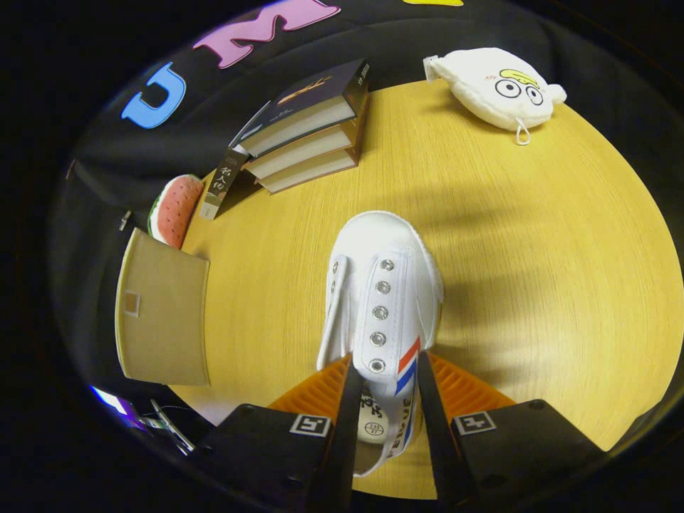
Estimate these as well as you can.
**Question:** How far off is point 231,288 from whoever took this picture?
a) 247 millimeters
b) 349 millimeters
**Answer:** b

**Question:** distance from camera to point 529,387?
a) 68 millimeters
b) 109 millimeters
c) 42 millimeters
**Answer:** b

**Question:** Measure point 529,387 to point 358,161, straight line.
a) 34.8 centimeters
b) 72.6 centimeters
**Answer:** a

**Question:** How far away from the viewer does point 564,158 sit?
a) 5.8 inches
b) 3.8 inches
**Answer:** a

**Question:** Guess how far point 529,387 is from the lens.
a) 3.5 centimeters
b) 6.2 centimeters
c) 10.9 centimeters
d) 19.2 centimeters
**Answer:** c

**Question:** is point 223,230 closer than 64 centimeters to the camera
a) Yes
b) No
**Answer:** a

